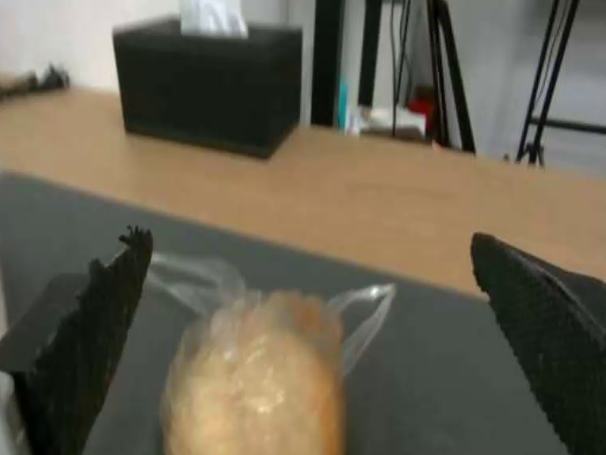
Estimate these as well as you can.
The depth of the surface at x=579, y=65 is 236.0 centimetres.
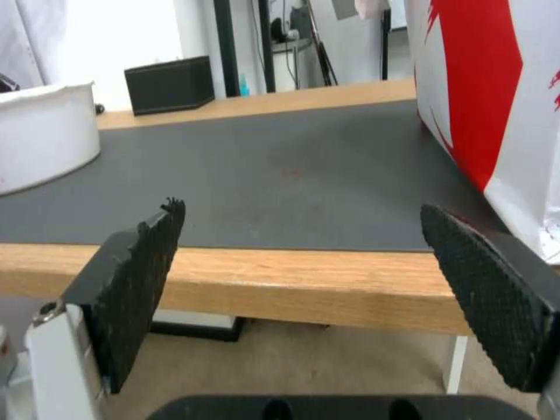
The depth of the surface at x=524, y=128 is 16.5 centimetres.
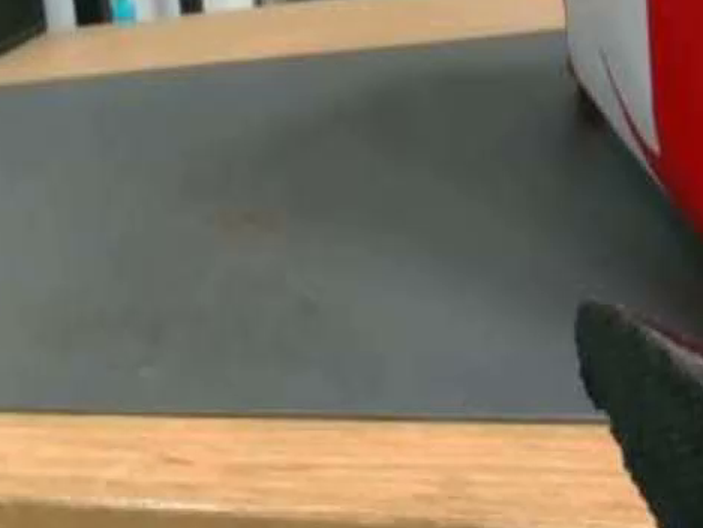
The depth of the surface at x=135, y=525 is 21.1 centimetres.
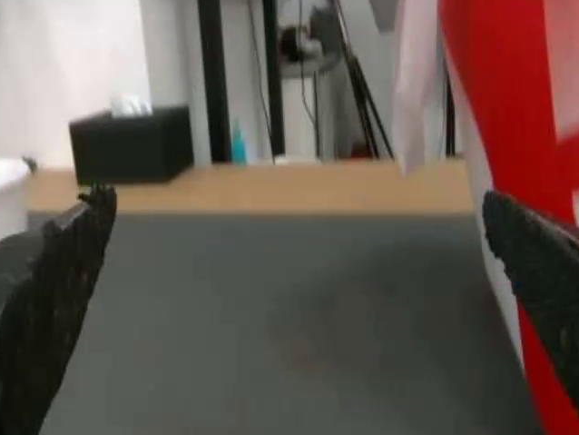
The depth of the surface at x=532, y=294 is 11.0 centimetres.
